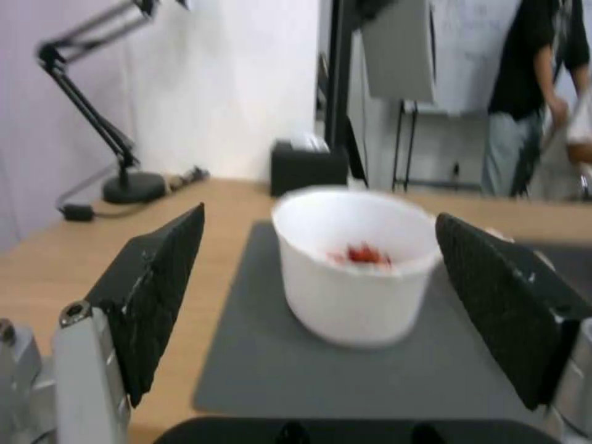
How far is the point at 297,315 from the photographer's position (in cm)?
39.0

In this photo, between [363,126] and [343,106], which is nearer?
[343,106]

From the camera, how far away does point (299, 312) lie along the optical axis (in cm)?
38.1

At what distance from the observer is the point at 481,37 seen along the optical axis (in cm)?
252.2

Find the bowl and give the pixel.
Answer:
[357,265]

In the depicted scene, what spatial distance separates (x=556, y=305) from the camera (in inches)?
2.90

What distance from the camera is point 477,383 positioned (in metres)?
0.325

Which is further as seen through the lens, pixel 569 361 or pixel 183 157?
pixel 183 157

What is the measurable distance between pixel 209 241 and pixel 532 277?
540mm

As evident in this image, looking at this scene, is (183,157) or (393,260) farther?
(183,157)

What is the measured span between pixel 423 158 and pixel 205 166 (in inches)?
101.77

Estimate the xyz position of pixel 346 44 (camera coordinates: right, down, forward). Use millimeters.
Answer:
(153, -405, 907)

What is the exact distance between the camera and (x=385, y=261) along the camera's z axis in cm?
47.0

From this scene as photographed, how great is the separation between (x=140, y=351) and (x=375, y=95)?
84.17 inches

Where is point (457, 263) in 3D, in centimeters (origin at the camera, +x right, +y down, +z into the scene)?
(5.8, 1.1, 10.7)

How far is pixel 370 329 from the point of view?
34.5 cm

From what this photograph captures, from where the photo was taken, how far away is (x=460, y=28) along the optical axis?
2.514m

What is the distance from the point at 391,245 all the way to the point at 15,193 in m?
1.118
